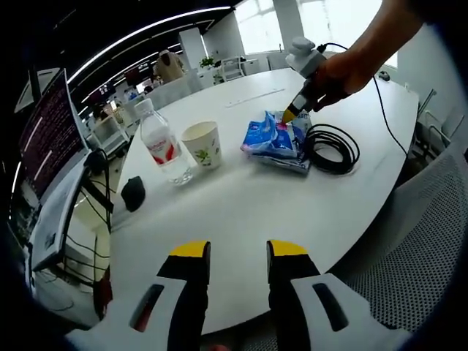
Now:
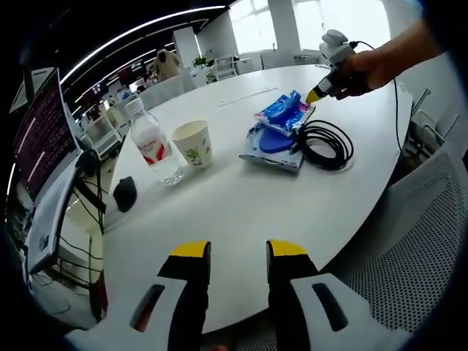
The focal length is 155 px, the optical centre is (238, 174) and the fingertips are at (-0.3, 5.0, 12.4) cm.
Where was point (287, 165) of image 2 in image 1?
[296, 166]
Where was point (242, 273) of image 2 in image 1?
[246, 273]
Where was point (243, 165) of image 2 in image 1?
[252, 166]
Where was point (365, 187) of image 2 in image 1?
[371, 190]
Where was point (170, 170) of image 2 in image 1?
[179, 170]
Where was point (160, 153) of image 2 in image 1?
[170, 154]
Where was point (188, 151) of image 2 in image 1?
[197, 151]
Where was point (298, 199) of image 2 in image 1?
[306, 201]
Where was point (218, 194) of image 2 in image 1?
[226, 195]
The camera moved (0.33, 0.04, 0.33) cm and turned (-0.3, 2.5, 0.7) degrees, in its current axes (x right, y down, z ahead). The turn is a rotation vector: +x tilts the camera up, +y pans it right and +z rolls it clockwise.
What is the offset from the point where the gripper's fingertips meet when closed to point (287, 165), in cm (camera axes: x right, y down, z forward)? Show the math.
In image 1: (296, 166)
Lens distortion: small
Without the rotation = (296, 166) rotated by (0.3, -2.5, -0.7) degrees = (288, 165)
Shift in x = 288 - 287 = 1 px, too small to triangulate
Estimated depth ≈ 24.0 cm
Right of the camera ≈ 7.8 cm
Down from the camera ≈ -1.3 cm
Offset = (right, down, depth) - fingertips = (7.8, -1.3, 24.0) - (-0.3, 5.0, 12.4) = (8.1, -6.3, 11.6) cm
Is that point where the fingertips would close? no
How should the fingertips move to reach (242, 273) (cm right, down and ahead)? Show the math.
In image 1: (246, 273)
Lens distortion: too large to triangulate
Estimated depth ≈ 15.6 cm
Right of the camera ≈ 0.5 cm
Down from the camera ≈ 11.7 cm
Offset = (right, down, depth) - fingertips = (0.5, 11.7, 15.6) - (-0.3, 5.0, 12.4) = (0.8, 6.7, 3.2) cm
Is that point where the fingertips would close? no
